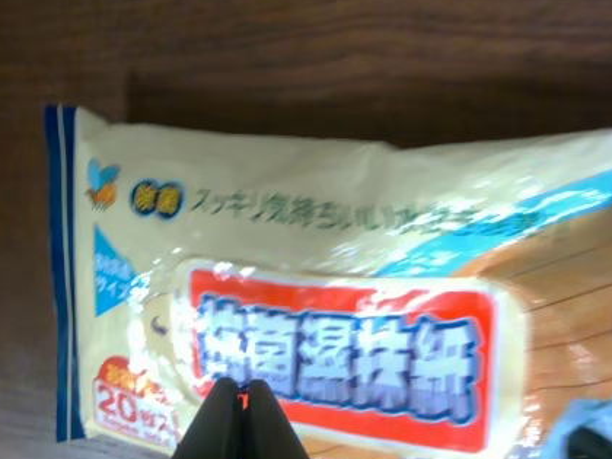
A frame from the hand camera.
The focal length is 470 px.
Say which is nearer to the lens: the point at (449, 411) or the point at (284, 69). point at (449, 411)
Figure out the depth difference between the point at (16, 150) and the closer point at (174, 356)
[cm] 5.1
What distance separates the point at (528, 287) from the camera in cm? 12.0
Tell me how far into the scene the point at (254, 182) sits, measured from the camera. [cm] 13.7
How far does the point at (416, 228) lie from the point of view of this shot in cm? 12.5
